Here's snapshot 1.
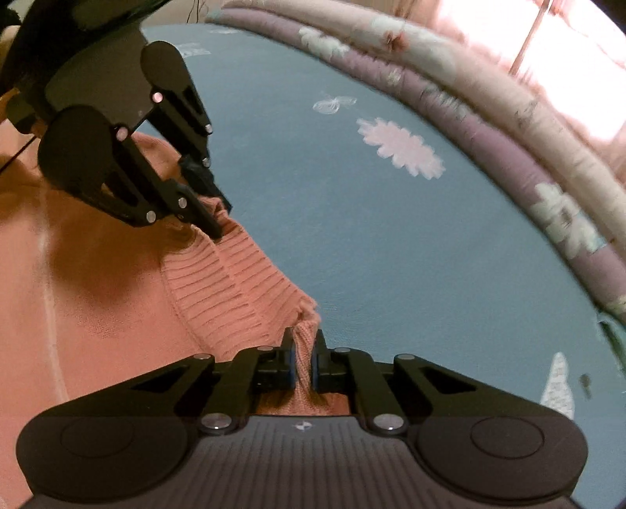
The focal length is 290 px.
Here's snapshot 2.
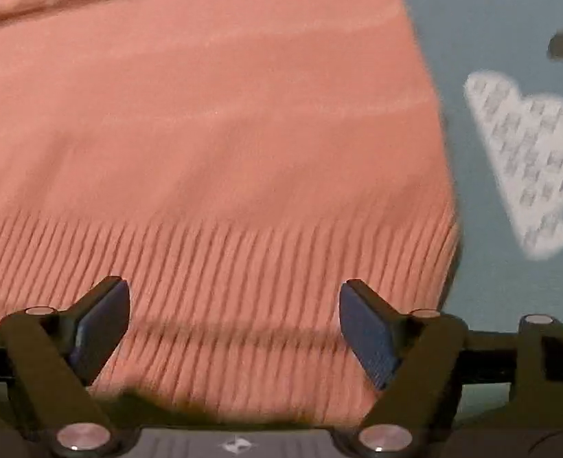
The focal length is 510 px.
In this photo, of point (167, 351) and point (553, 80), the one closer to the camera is point (167, 351).
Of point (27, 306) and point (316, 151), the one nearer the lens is point (27, 306).
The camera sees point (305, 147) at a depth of 26.7 centimetres.
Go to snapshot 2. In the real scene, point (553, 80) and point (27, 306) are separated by 32.8 centimetres, point to point.
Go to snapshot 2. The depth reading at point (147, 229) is 24.8 centimetres.
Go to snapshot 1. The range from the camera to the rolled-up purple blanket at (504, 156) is 40.6 centimetres.
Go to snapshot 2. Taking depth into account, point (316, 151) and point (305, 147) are 0.7 centimetres apart.
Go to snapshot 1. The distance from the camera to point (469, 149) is 45.7 centimetres.
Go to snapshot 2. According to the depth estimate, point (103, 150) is 29.2 centimetres from the camera.
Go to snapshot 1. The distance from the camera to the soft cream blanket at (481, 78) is 38.9 centimetres.
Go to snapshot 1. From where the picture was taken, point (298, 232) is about 23.2 centimetres away.
